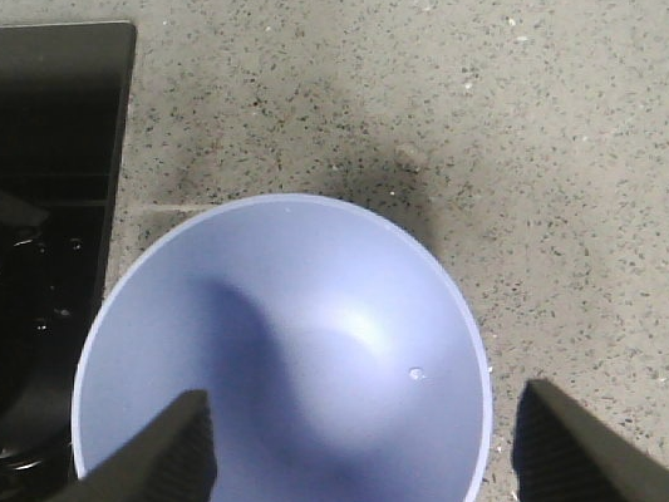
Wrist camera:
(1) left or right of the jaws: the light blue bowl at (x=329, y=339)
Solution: left
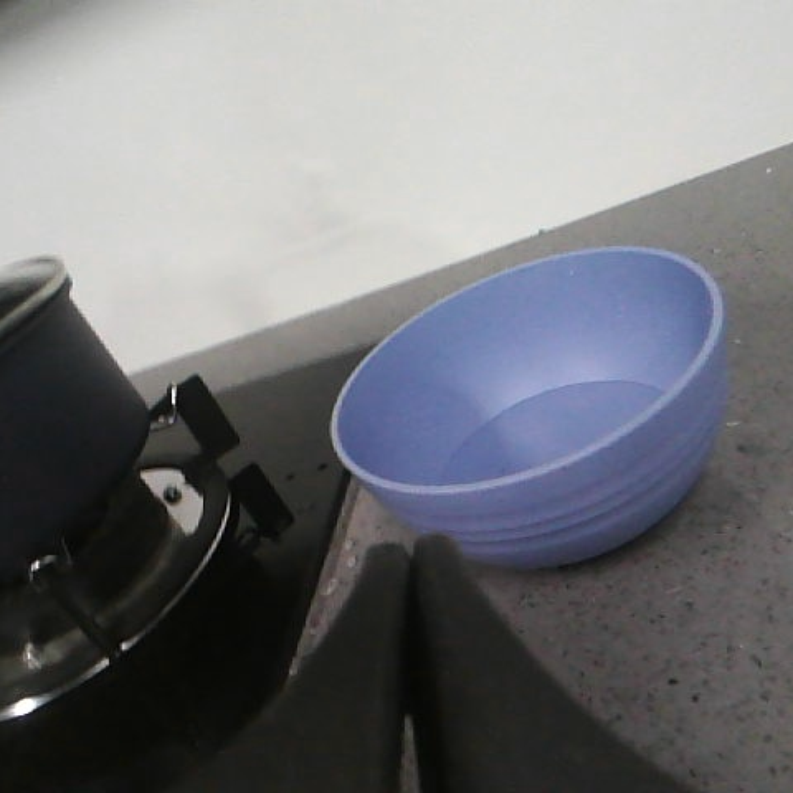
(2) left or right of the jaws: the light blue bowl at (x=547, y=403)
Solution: right
